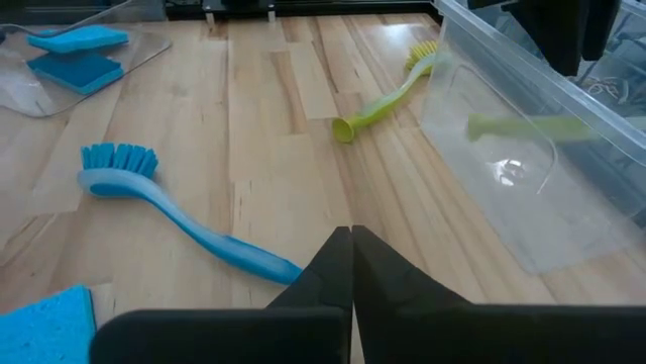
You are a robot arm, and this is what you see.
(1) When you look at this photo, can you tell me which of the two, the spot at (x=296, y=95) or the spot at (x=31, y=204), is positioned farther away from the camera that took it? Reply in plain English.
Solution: That would be the spot at (x=296, y=95).
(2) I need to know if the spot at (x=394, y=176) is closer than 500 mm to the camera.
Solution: yes
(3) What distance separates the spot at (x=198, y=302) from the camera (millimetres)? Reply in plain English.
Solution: 248 mm, roughly.
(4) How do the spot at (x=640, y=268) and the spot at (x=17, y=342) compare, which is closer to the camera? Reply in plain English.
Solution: The spot at (x=17, y=342), I think.
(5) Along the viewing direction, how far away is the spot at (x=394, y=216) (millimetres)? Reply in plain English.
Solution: 311 mm.
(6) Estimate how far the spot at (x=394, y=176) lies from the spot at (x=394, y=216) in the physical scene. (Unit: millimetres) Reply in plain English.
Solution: Straight line: 53 mm.
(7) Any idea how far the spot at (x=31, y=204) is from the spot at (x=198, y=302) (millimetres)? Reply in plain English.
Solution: 196 mm
